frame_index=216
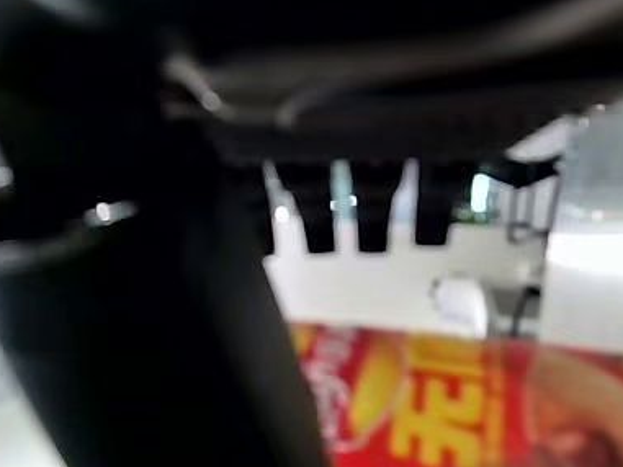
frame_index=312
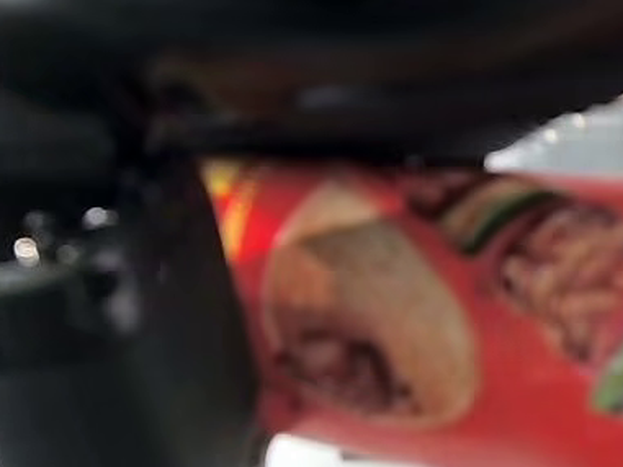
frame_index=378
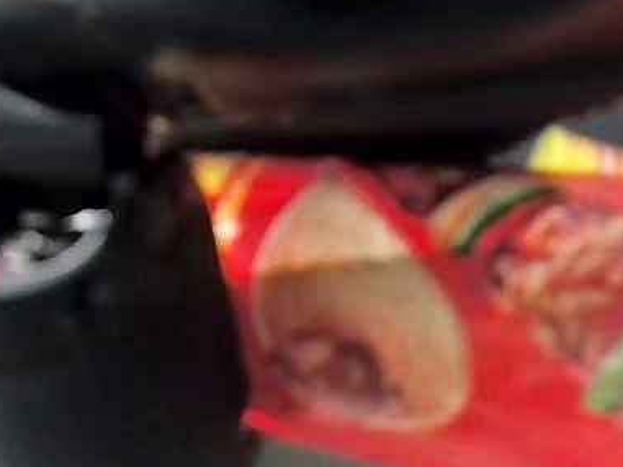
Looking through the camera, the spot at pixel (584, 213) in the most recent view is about 2.8 in away.
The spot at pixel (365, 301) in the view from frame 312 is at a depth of 3.1 in.
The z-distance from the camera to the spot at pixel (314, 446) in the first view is 3.1 in.
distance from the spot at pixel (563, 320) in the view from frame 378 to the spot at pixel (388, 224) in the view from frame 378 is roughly 1.2 in
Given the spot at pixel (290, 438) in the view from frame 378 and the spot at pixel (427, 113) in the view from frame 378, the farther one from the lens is the spot at pixel (290, 438) in the view from frame 378.
